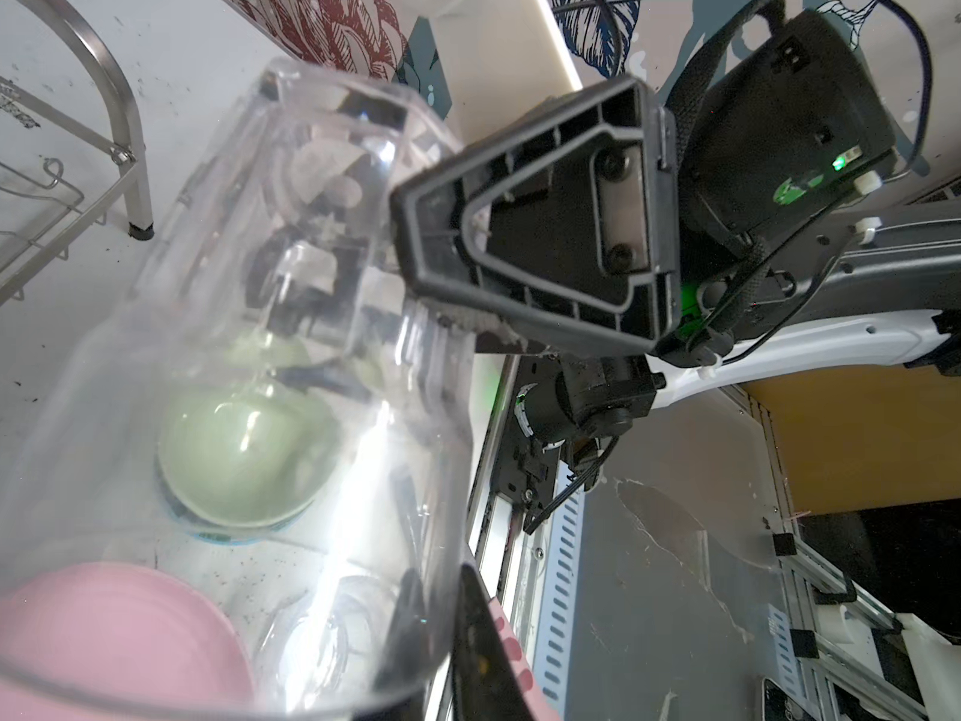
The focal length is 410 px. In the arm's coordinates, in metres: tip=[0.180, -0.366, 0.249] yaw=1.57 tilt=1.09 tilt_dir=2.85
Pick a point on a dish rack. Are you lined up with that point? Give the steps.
Dish rack: pixel (52, 203)
Where the gripper would land if lowered vertically: (260, 609)
Gap right in the image ≈ -0.203 m
Gap up in the image ≈ 0.249 m
Image right, in the arm's axes = (cos(yaw), sin(yaw)) = (cos(1.57), sin(1.57)) = (0.001, 1.000)
Image up, in the arm's axes = (-sin(yaw), cos(yaw)) = (-1.000, 0.001)
Move = gap right × image right + gap up × image up = -0.203 × (0.001, 1.000) + 0.249 × (-1.000, 0.001) = (-0.249, -0.203) m
New position = tip + move = (0.180, -0.366) + (-0.249, -0.203) = (-0.069, -0.569) m
Distance to move = √((-0.249)² + (-0.203)²) = 0.321 m
Lined up (within 0.02 m)? 0.321 ≥ 0.02, so no
